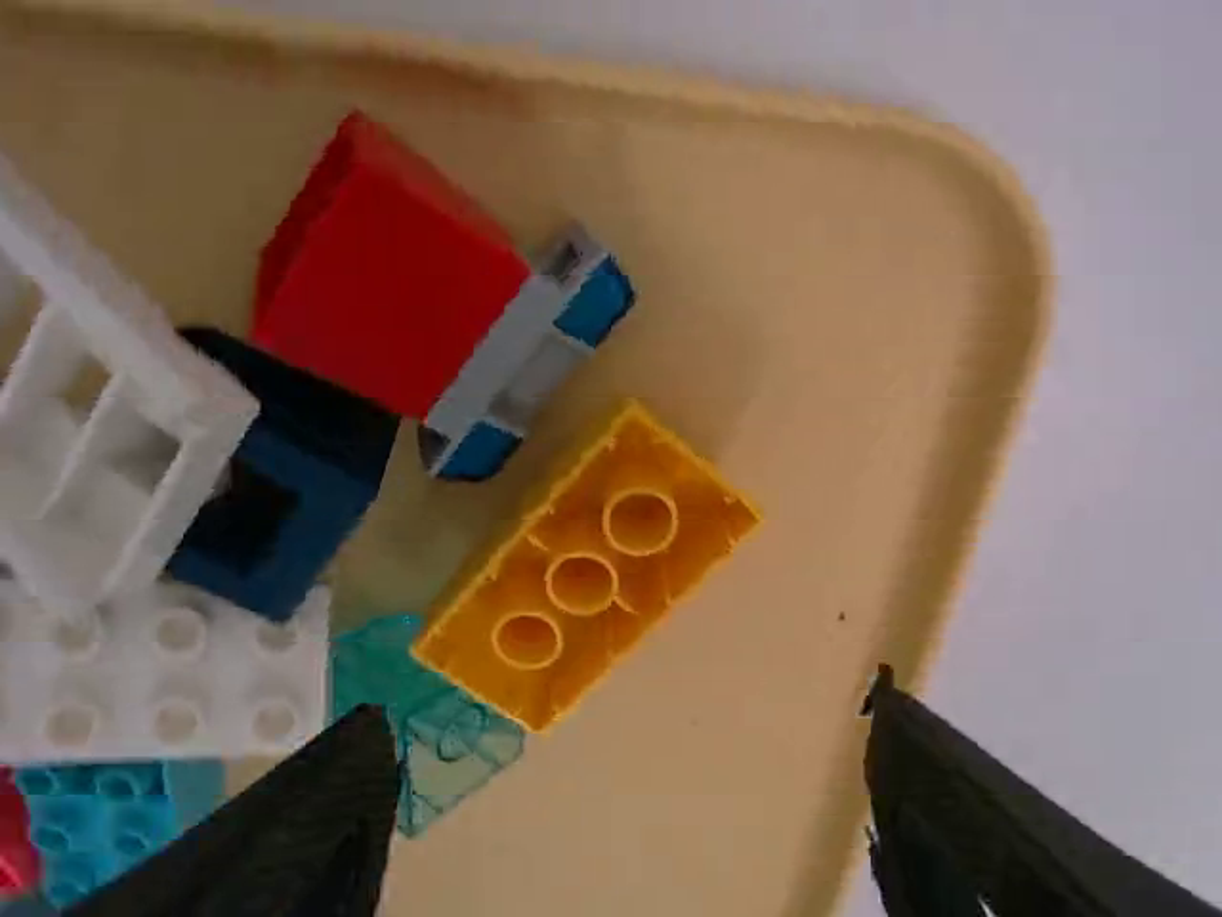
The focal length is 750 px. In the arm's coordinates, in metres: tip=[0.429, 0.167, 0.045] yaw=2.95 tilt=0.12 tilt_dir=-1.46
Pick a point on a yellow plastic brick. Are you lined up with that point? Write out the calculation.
Yellow plastic brick: at (631, 524)
Going straight down, the gripper lands at: (639, 570)
Gap right in the image ≈ -0.001 m
Gap up in the image ≈ 0.009 m
Image right, in the arm's axes = (cos(yaw), sin(yaw)) = (cos(2.95), sin(2.95)) = (-0.982, 0.190)
Image up, in the arm's axes = (-sin(yaw), cos(yaw)) = (-0.190, -0.982)
Move = gap right · image right + gap up · image up = -0.001 · (-0.982, 0.190) + 0.009 · (-0.190, -0.982) = (-0.001, -0.009) m
Goal = tip + move = (0.429, 0.167) + (-0.001, -0.009) = (0.428, 0.158) m
Length of the move = √((-0.001)² + (-0.009)²) = 0.009 m
Lined up (within 0.02 m)? 0.009 < 0.02, so yes
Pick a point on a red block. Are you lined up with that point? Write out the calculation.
Red block: at (388, 272)
Going straight down, the gripper lands at: (639, 570)
Gap right in the image ≈ -0.037 m
Gap up in the image ≈ 0.055 m
Image right, in the arm's axes = (cos(yaw), sin(yaw)) = (cos(2.95), sin(2.95)) = (-0.982, 0.190)
Image up, in the arm's axes = (-sin(yaw), cos(yaw)) = (-0.190, -0.982)
Move = gap right · image right + gap up · image up = -0.037 · (-0.982, 0.190) + 0.055 · (-0.190, -0.982) = (0.026, -0.061) m
Goal = tip + move = (0.429, 0.167) + (0.026, -0.061) = (0.455, 0.106) m
Length of the move = √(0.026² + (-0.061)²) = 0.066 m
Lined up (within 0.02 m)? 0.066 ≥ 0.02, so no
